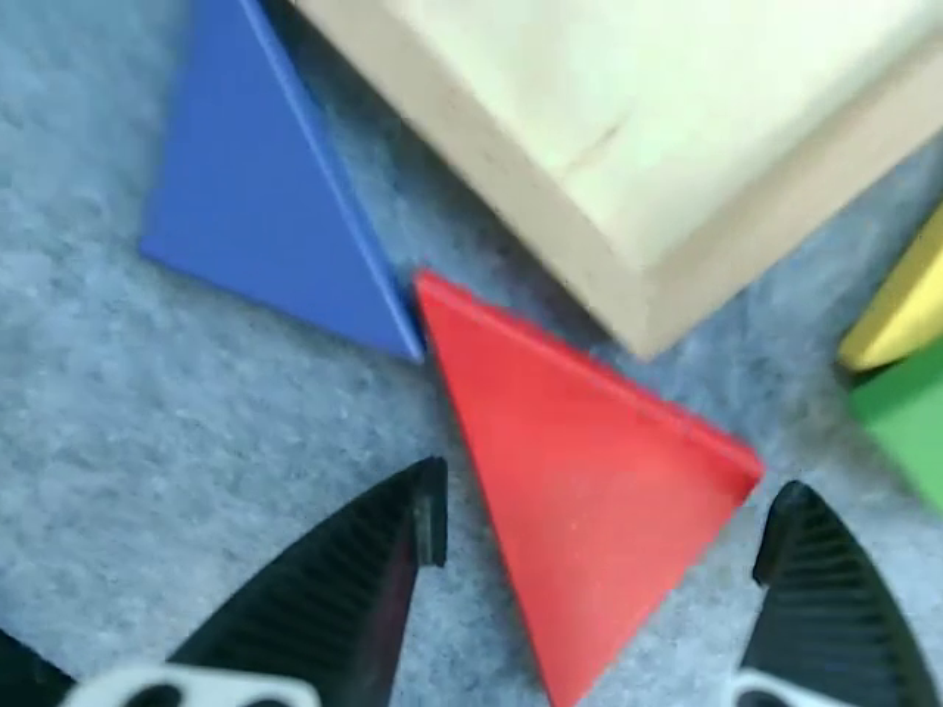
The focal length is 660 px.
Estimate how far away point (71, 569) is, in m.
0.131
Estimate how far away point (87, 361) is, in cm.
11.4
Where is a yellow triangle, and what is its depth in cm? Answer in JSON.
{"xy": [902, 320], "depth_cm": 10.1}
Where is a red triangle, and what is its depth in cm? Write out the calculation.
Pixel: (610, 486)
Edges: (483, 493), (702, 421)
Size in pixels = √((702 − 483)² + (493 − 421)²) = 231 px
Real size ≈ 3.9 cm
Depth = focal length × real size ÷ size in pixels = 660 × 3.9 ÷ 231 = 11.1 cm
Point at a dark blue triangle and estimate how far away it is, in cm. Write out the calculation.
Pixel: (254, 212)
Edges: (144, 254), (340, 165)
Size in pixels = √((340 − 144)² + (254 − 165)²) = 215 px
Real size ≈ 3.2 cm
Depth = focal length × real size ÷ size in pixels = 660 × 3.2 ÷ 215 = 9.8 cm
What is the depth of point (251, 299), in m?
0.102
